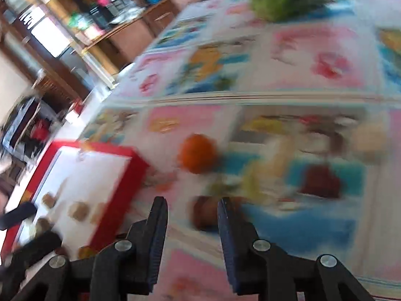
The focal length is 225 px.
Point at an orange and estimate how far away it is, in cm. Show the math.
Pixel: (197, 152)
Edge pixels: (180, 147), (218, 162)
Apparent span = sqrt((218 - 180)**2 + (162 - 147)**2) = 41 px
Real span ~ 3.3 cm
Distance from the camera = focal length * real span / apparent span = 225 * 3.3 / 41 = 18.1 cm
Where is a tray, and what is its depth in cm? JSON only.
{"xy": [118, 190], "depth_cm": 20.5}
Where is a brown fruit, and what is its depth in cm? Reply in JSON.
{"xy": [204, 212], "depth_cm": 15.6}
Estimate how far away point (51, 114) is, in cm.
321.6
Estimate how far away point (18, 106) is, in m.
3.222
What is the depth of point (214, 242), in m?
0.151
